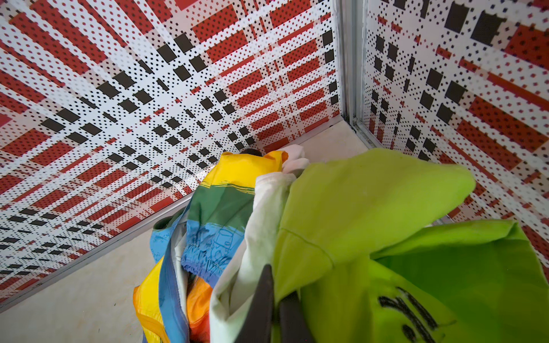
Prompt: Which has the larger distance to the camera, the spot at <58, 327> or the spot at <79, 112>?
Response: The spot at <58, 327>

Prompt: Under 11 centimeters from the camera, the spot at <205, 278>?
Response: Nope

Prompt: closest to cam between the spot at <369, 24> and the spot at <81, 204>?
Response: The spot at <369, 24>

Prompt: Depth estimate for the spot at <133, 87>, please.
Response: Around 31.4 centimeters

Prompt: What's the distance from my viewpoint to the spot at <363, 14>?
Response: Around 30.7 centimeters

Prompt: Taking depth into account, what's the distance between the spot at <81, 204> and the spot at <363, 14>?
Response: Around 68.7 centimeters

